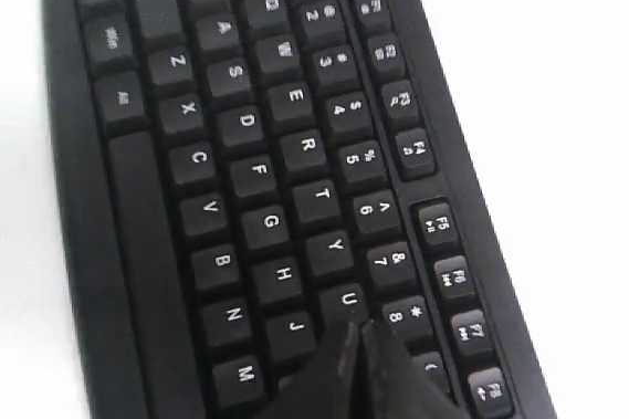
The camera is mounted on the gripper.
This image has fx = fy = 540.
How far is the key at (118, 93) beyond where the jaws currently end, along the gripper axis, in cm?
10.0 cm.
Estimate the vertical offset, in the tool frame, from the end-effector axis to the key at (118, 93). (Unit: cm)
Up: 5.4 cm.
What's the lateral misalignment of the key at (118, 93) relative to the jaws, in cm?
Left: 8.3 cm.
